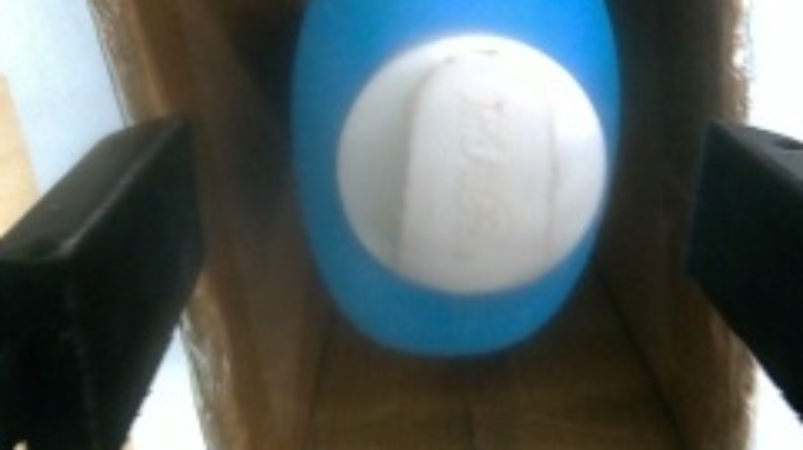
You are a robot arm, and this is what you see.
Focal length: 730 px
Seen from the camera, the carton lies at a depth of 7.1 in.
The real width of the white cap is roughly 1.3 in.
The estimated distance from the carton at (391,415) to the white cap at (474,151) is 4.6 in.
